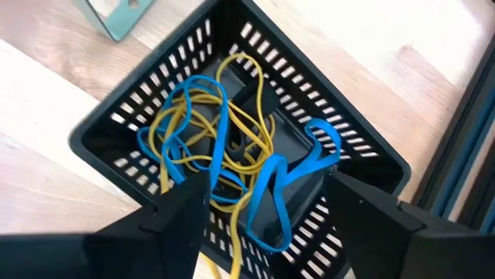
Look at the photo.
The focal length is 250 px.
How far would the fingers have to move in a straight line to touch the black basket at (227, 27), in cm?
roughly 9.5cm
